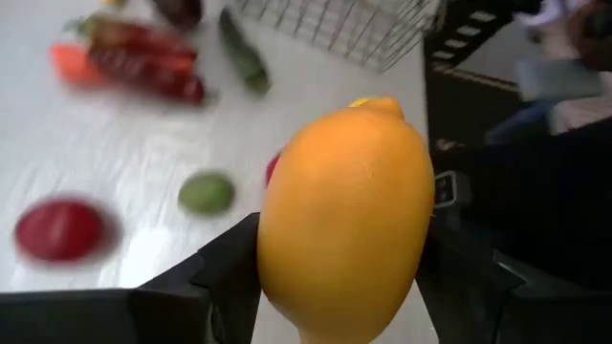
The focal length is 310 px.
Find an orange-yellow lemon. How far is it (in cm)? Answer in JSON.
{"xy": [341, 215], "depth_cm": 7.9}
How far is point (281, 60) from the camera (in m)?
0.45
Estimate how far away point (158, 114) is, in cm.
37.9
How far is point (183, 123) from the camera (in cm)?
38.4
